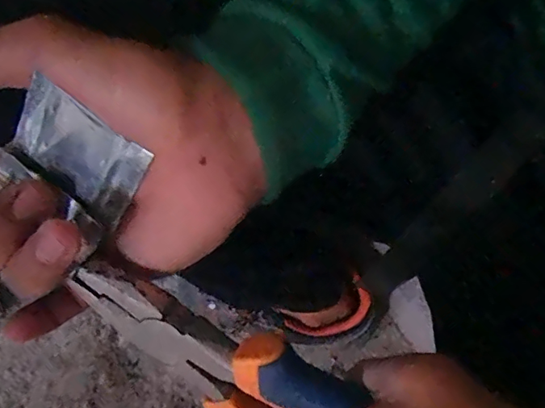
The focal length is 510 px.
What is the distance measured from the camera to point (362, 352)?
0.637 meters

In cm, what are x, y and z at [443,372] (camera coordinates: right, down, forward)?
(5.8, 5.7, 17.4)

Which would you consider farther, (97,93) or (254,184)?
(254,184)

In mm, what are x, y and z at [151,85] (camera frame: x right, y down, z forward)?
(-40, -40, 168)

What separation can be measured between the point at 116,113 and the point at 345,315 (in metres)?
0.384

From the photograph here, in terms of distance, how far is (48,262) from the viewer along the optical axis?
0.579 feet

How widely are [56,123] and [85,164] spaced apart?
19 millimetres

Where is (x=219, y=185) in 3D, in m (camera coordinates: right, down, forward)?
(-0.019, -0.007, 0.184)

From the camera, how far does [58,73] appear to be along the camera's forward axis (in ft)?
0.555

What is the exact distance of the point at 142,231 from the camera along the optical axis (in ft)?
0.650

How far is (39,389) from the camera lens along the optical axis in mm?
593

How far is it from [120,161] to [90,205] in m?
0.028

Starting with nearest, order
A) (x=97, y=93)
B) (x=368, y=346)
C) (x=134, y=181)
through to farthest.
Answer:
(x=97, y=93) → (x=134, y=181) → (x=368, y=346)

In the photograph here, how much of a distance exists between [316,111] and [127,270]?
0.319ft

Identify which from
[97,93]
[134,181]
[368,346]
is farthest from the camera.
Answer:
[368,346]

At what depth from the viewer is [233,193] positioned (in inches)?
7.36

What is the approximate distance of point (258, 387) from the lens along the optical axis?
19.0 centimetres

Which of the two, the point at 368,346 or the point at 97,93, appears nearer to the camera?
the point at 97,93

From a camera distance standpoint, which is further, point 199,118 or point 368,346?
point 368,346

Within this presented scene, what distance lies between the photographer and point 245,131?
18.4 centimetres

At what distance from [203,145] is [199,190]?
17mm

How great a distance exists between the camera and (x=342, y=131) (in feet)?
0.676

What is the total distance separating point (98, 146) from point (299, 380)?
4.48 inches
